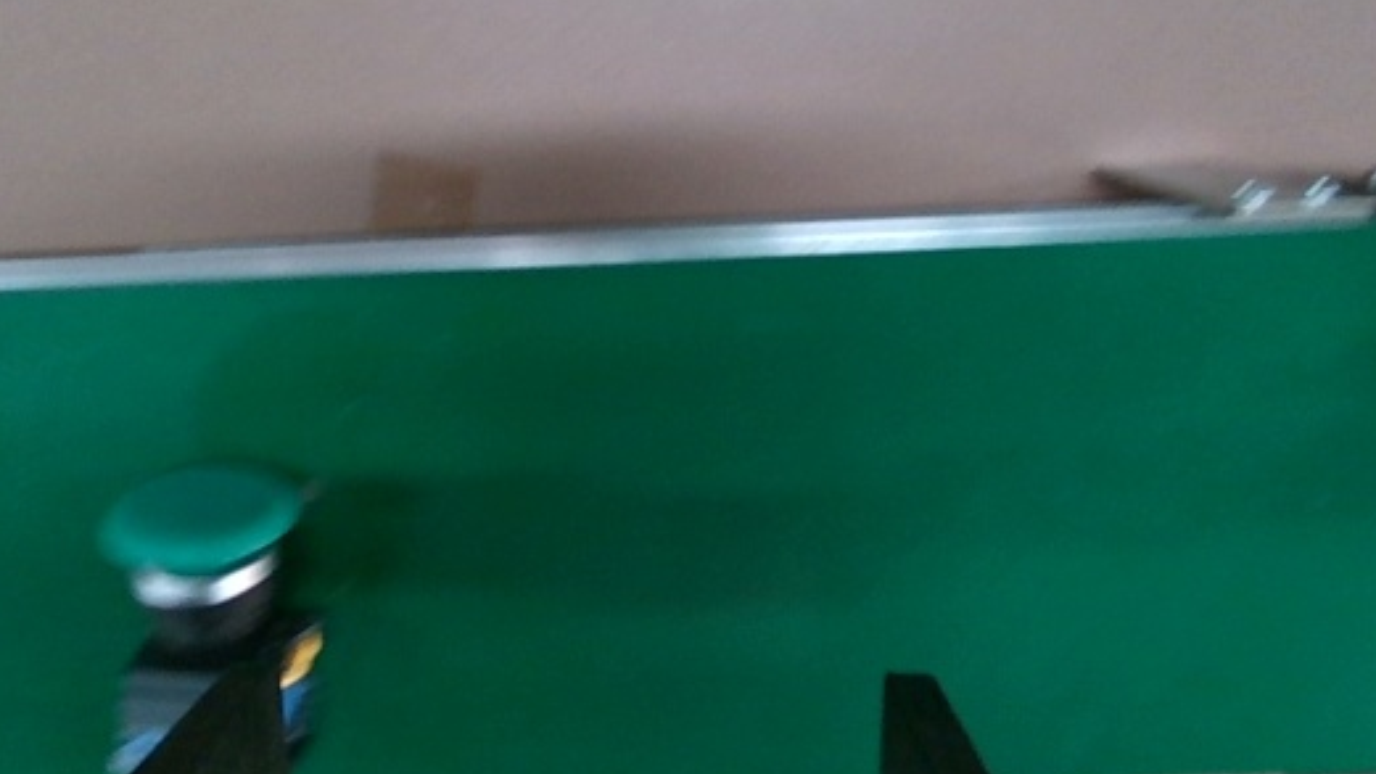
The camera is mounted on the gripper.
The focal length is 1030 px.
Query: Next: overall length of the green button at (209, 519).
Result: 4.1 cm
